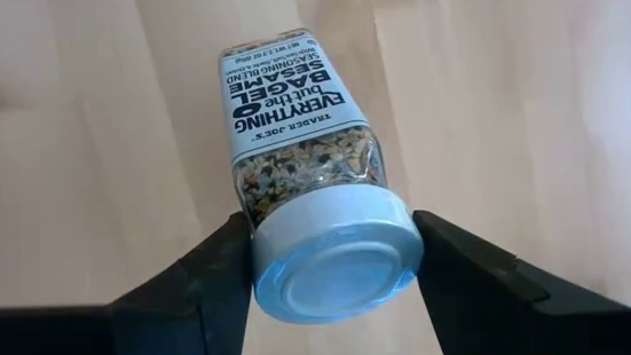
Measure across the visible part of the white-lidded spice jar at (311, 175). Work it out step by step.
True span ≈ 3.8 cm
Opposite edges: (236, 190), (383, 162)
Apparent span = √((383 − 236)² + (190 − 162)²) = 150 px
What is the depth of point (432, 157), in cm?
25.5
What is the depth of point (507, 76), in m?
0.258
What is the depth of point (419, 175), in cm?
25.5
